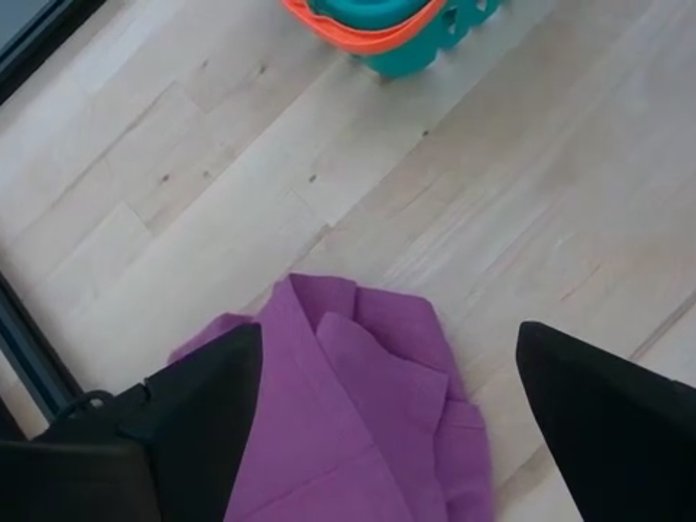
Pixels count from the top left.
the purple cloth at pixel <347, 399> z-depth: 9 in.
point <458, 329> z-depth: 12 in.
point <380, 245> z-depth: 12 in.
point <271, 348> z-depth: 10 in.
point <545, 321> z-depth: 11 in.
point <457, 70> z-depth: 13 in.
